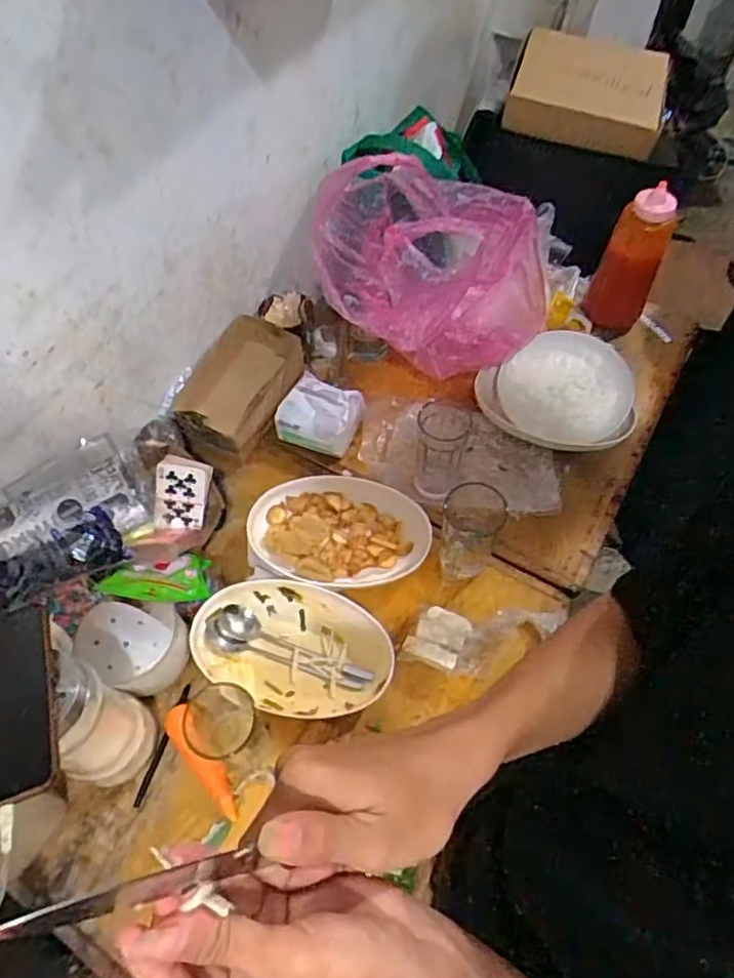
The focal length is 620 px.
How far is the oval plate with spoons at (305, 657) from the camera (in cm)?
75.2
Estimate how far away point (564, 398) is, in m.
0.890
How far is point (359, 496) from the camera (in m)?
0.799
